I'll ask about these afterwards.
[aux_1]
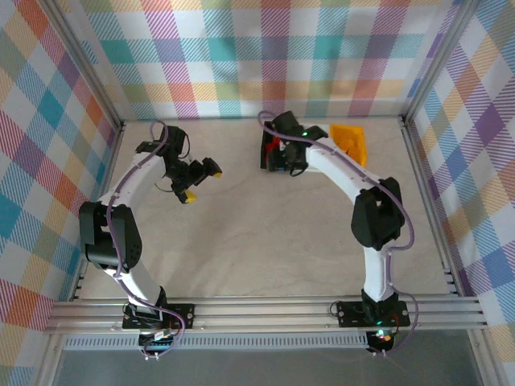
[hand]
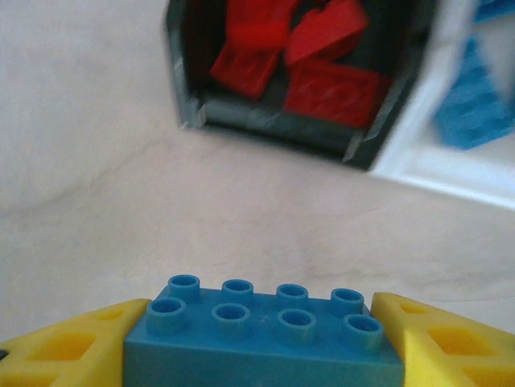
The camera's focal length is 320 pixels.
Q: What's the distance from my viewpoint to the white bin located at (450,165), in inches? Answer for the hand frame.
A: 6.6 inches.
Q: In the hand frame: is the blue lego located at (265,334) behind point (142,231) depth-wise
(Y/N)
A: N.
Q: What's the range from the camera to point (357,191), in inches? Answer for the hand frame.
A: 8.5 inches.
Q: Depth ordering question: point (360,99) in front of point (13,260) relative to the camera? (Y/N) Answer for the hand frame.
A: Y.
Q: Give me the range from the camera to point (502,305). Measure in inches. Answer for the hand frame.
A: 8.1 inches.
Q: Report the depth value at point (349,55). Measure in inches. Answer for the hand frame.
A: 8.1 inches.
